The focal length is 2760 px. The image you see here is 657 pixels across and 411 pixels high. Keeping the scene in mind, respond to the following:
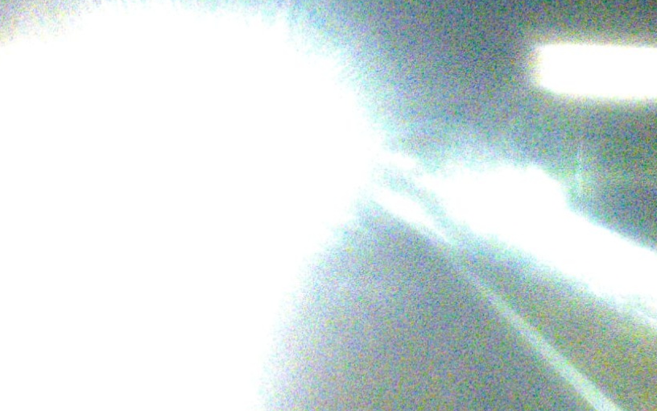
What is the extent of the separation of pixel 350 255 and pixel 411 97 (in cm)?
203

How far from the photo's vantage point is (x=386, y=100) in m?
33.5

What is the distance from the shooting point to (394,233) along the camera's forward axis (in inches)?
1320

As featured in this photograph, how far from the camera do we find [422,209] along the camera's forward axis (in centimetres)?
3345

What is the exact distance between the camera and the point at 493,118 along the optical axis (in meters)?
33.5

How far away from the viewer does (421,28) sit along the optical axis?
33431mm

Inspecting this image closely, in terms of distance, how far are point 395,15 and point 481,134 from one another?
5.80ft

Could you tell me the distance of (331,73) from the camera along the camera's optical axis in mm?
33419

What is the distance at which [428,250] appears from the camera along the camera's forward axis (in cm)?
3347

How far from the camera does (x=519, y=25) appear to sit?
109 feet

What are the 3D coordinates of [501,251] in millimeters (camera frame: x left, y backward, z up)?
(-2098, -33493, -549)

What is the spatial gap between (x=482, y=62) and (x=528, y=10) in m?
0.84

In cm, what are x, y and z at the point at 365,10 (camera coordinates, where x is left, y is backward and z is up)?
(-46, -3334, 235)

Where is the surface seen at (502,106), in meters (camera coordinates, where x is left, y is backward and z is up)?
(-2.11, -33.46, 1.19)

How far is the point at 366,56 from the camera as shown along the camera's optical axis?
33.5m
